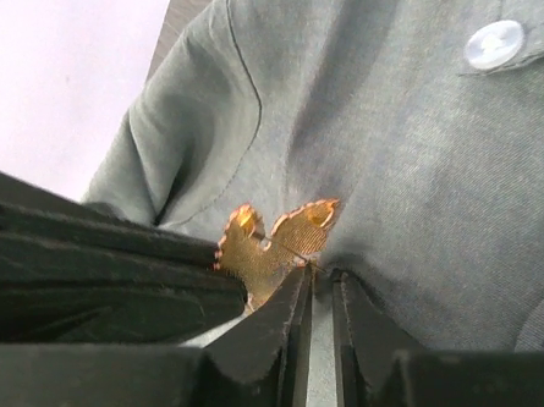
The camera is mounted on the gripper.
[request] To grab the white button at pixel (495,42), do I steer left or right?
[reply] right
